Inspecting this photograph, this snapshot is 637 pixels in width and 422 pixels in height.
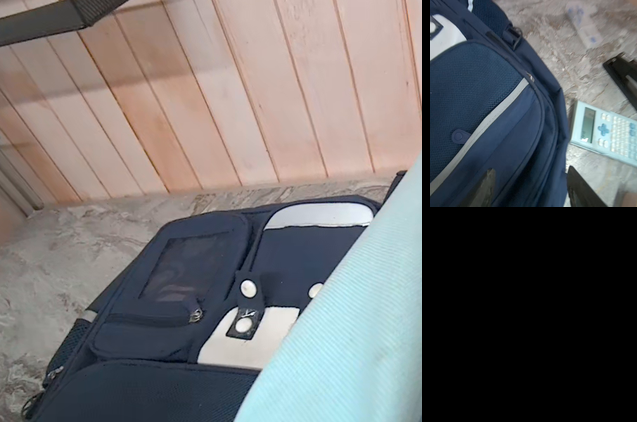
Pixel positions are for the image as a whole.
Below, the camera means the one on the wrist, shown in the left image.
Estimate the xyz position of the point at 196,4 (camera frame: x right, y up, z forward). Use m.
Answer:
(-0.007, 0.224, 0.622)

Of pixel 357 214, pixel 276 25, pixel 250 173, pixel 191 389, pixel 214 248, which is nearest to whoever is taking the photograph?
pixel 191 389

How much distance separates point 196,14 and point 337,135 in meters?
0.212

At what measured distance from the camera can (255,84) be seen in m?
0.642

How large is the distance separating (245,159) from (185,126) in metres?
0.093

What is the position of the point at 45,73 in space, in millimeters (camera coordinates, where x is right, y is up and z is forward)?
(-214, 174, 801)

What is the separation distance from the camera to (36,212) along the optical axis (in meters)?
0.935

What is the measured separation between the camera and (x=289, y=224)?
465 millimetres

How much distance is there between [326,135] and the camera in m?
0.632

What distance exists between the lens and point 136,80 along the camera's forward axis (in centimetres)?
73.0

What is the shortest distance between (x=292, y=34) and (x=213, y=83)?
0.443 ft

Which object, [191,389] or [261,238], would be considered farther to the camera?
[261,238]

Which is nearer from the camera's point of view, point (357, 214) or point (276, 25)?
point (357, 214)

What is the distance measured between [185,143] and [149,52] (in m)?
0.123

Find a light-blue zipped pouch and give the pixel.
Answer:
(411, 374)

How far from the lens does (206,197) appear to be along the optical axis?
73.0 centimetres

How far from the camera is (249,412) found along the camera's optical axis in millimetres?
105

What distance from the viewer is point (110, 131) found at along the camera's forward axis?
81.1cm
